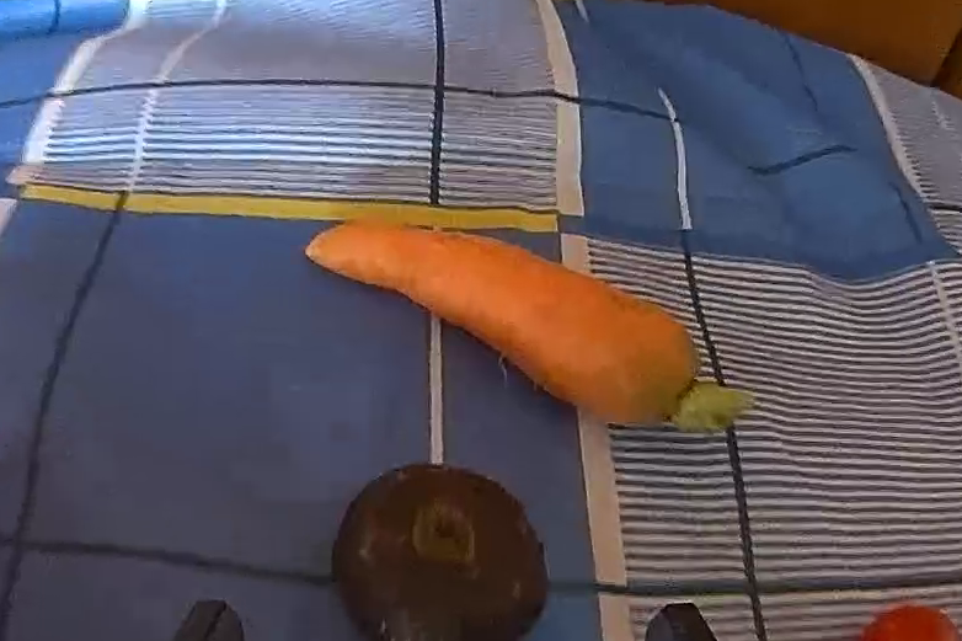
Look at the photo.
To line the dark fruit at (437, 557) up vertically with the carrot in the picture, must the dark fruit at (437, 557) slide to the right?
yes
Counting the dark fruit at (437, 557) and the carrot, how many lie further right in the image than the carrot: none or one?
none
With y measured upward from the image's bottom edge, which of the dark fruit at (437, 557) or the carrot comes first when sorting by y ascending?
the dark fruit
